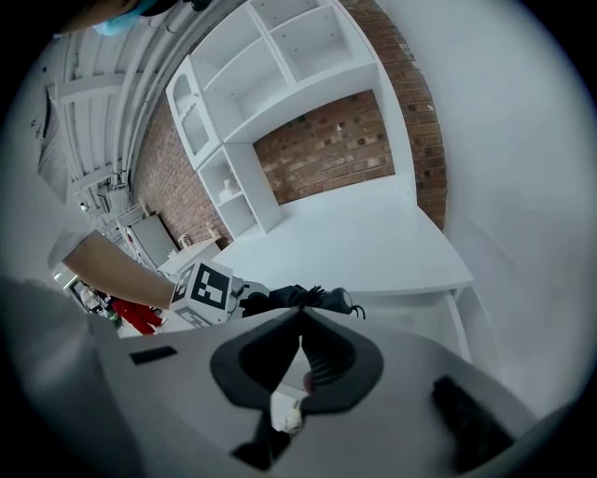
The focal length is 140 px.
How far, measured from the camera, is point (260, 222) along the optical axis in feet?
2.454

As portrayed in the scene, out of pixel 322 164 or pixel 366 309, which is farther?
pixel 322 164

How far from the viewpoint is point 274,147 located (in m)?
0.807

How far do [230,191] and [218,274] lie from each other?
0.721 meters

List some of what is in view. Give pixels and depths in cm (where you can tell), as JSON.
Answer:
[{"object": "brick wall", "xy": [326, 146], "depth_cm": 71.0}, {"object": "umbrella", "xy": [304, 298], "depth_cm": 19.9}, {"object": "drawer", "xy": [439, 322]}]

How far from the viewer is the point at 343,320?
0.081 meters

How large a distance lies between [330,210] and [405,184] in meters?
0.364

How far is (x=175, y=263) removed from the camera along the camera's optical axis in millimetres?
1222

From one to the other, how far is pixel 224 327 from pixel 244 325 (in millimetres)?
12

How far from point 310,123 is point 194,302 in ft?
2.993

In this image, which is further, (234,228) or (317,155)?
(234,228)

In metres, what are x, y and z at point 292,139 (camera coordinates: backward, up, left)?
(-0.748, 0.589, 0.048)

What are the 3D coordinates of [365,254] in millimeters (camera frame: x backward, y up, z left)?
(-337, -43, -163)

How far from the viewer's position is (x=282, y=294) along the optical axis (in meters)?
0.219

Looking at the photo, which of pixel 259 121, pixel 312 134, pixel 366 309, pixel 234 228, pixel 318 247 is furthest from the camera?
pixel 234 228

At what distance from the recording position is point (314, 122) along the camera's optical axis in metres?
0.659

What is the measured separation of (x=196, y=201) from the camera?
1.326 metres

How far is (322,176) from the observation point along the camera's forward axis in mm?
814
